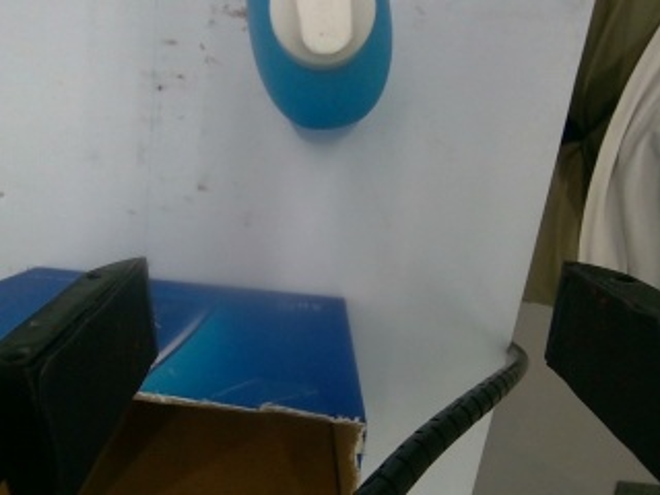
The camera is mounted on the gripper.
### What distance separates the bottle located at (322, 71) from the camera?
about 142 millimeters

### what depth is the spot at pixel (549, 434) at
about 1169 millimeters

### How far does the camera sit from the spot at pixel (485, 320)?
about 365 millimeters

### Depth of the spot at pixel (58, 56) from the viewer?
about 303 millimeters

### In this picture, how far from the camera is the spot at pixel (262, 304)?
about 314 millimeters

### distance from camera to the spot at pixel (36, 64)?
about 303 millimeters

